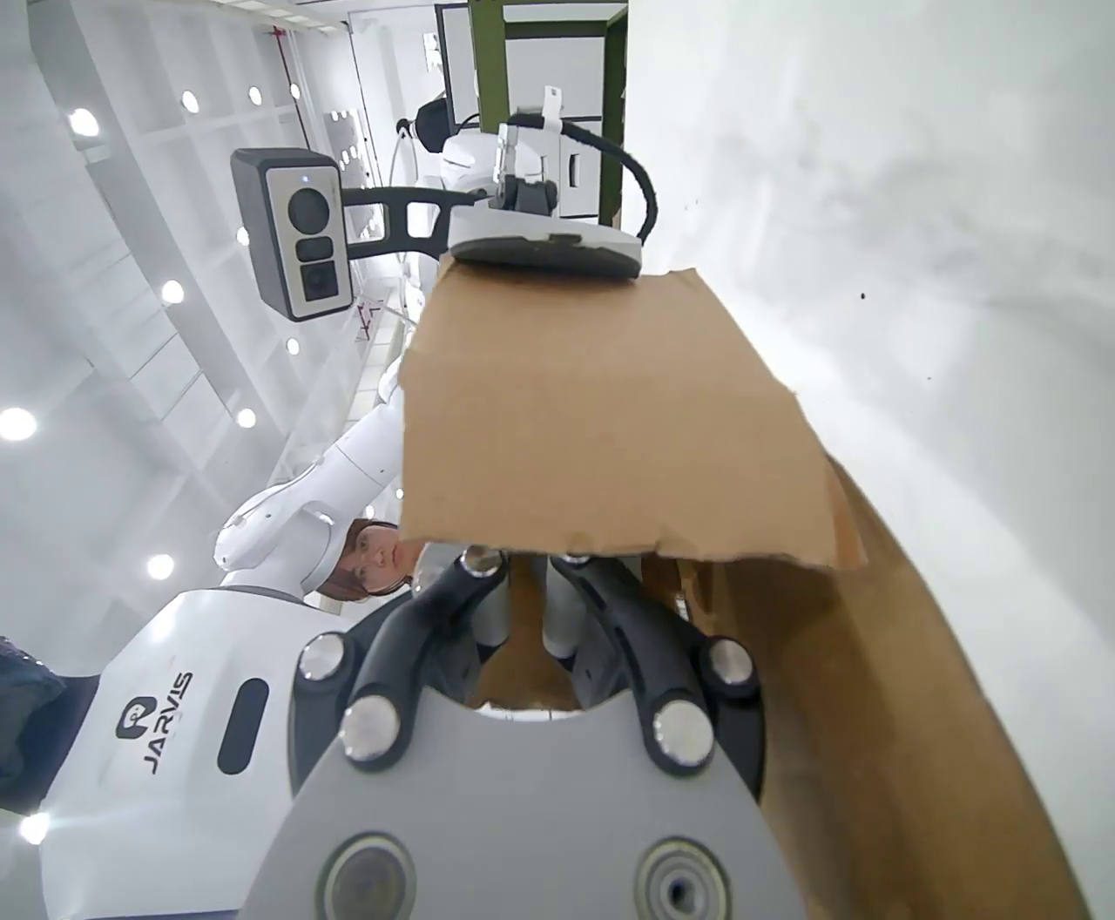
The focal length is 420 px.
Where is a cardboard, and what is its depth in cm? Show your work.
Position in the image: (575, 413)
Edge pixels: (406, 400), (805, 421)
Apparent size = √((805 − 406)² + (421 − 400)²) = 400 px
Actual size ≈ 7.2 cm
Depth = focal length × actual size / apparent size = 420 × 7.2 / 400 = 7.6 cm
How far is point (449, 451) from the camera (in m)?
0.071
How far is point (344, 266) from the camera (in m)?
0.190
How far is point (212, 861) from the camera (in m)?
0.256
